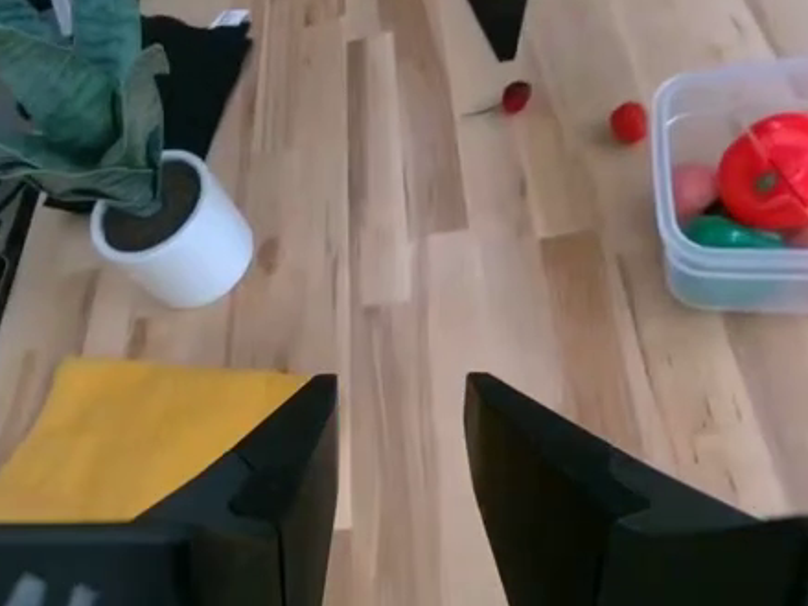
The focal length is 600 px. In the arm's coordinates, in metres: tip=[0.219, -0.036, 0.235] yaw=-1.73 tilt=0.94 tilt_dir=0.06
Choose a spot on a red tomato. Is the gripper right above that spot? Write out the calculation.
Red tomato: pixel (788, 163)
Spot straight below the gripper: (507, 570)
Gap right in the picture ≈ 0.168 m
Gap up in the picture ≈ 0.174 m
Picture right, in the arm's axes = (cos(yaw), sin(yaw)) = (cos(-1.73), sin(-1.73)) = (-0.159, -0.987)
Picture up, in the arm's axes = (-sin(yaw), cos(yaw)) = (0.987, -0.159)
Move = gap right · picture right + gap up · picture up = 0.168 · (-0.159, -0.987) + 0.174 · (0.987, -0.159) = (0.145, -0.193) m
New position = tip + move = (0.219, -0.036) + (0.145, -0.193) = (0.364, -0.229) m
Distance to move = √(0.145² + (-0.193)²) = 0.241 m
Lined up (within 0.02 m)? 0.241 ≥ 0.02, so no
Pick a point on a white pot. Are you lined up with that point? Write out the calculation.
White pot: pixel (190, 268)
Spot straight below the gripper: (507, 570)
Gap right in the picture ≈ -0.189 m
Gap up in the picture ≈ 0.192 m
Picture right, in the arm's axes = (cos(yaw), sin(yaw)) = (cos(-1.73), sin(-1.73)) = (-0.159, -0.987)
Picture up, in the arm's axes = (-sin(yaw), cos(yaw)) = (0.987, -0.159)
Move = gap right · picture right + gap up · picture up = -0.189 · (-0.159, -0.987) + 0.192 · (0.987, -0.159) = (0.220, 0.156) m
New position = tip + move = (0.219, -0.036) + (0.220, 0.156) = (0.439, 0.120) m
Distance to move = √(0.220² + 0.156²) = 0.270 m
Lined up (within 0.02 m)? 0.270 ≥ 0.02, so no
